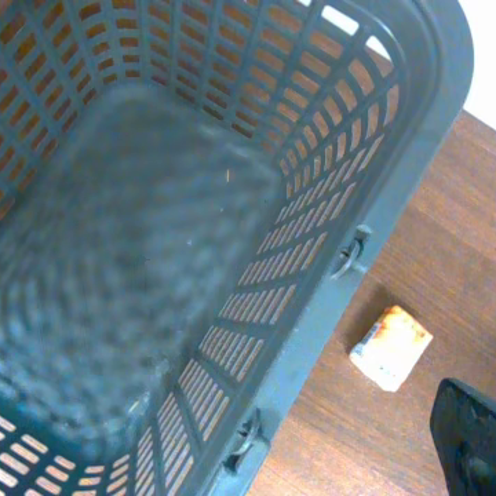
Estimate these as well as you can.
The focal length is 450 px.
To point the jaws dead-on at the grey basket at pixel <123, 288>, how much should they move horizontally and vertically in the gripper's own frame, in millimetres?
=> left: 96, then down: 168
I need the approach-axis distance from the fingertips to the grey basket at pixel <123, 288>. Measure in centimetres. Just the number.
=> 32.7
